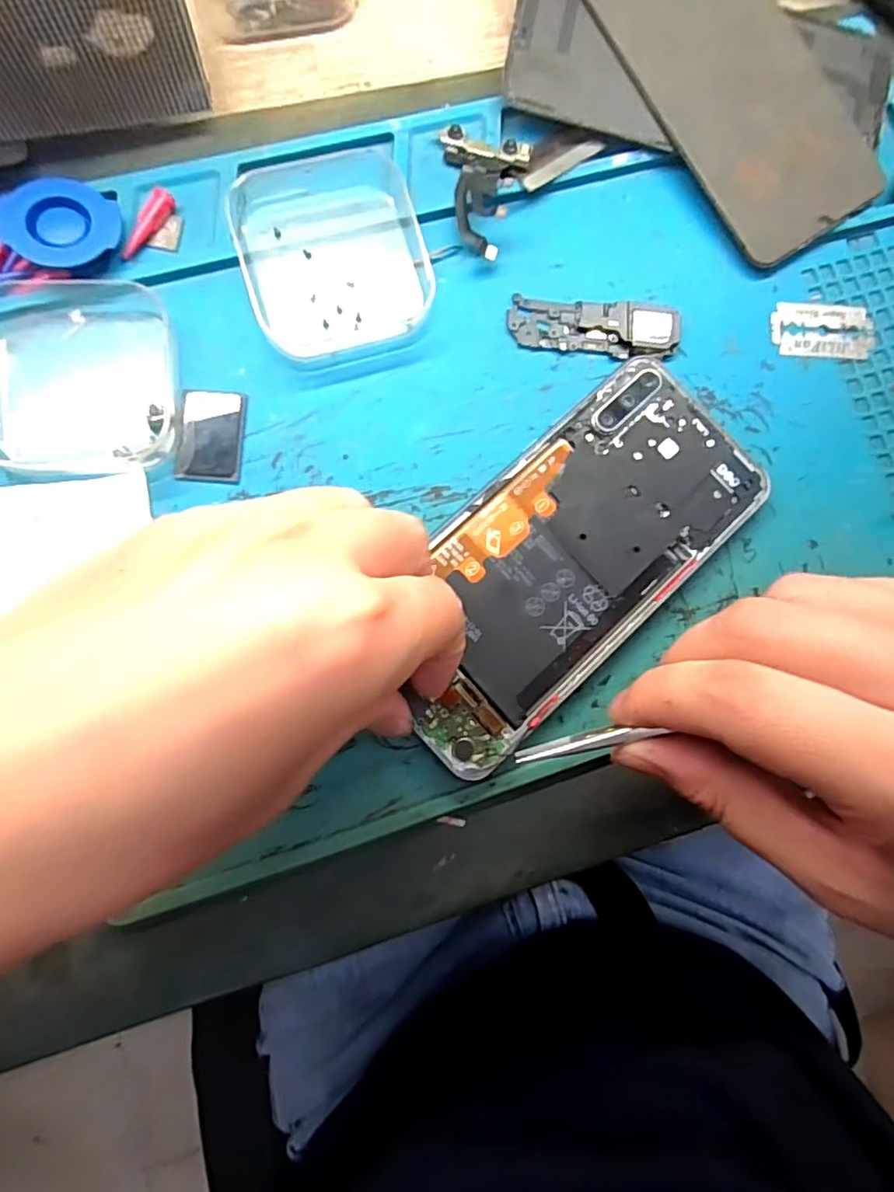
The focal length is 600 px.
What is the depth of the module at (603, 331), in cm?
22.5
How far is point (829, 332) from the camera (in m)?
0.232
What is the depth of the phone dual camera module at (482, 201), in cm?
22.4
